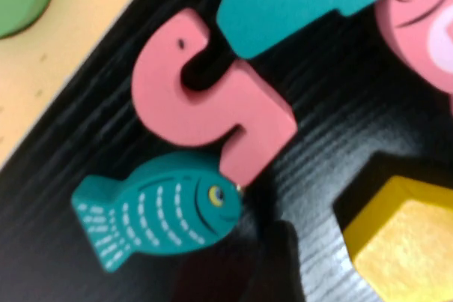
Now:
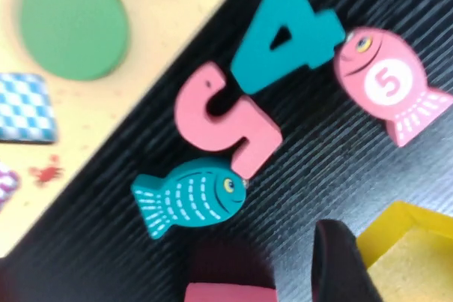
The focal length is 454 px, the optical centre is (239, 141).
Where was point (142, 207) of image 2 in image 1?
[88, 229]
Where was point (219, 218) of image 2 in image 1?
[202, 242]
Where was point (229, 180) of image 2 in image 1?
[217, 189]
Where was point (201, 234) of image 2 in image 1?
[181, 256]
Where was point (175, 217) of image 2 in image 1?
[138, 242]
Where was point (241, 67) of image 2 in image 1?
[233, 15]
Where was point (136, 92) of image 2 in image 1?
[73, 56]
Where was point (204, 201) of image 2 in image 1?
[181, 218]
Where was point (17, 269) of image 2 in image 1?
out of view
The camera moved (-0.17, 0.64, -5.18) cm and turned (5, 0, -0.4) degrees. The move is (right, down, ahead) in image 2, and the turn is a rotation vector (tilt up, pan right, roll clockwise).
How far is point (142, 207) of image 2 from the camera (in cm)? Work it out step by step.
Match in image 1: (88, 229)
Lens distortion: small
With the camera's turn undone = (88, 229) rotated by (-5, 0, 0.4) degrees = (84, 270)
Shift in y = 270 - 207 = 63 px
Pixels from centre = 270 - 141 = 129 px
Depth = (focal length * move down - pixels from centre * move ahead) / shift = (454 * 0.64 - 129 * (-5.18)) / 63 = (290.56 - (-668.22)) / 63 = 958.78 / 63 = 15.2 cm
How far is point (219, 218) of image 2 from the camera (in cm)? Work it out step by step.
Match in image 1: (202, 242)
Lens distortion: small
With the camera's turn undone = (202, 242) rotated by (-5, 0, 0.4) degrees = (200, 284)
Shift in y = 284 - 218 = 66 px
Pixels from centre = 284 - 141 = 143 px
Depth = (focal length * move down - pixels from centre * move ahead) / shift = (454 * 0.64 - 143 * (-5.18)) / 66 = (290.56 - (-740.74)) / 66 = 1031.3 / 66 = 15.6 cm
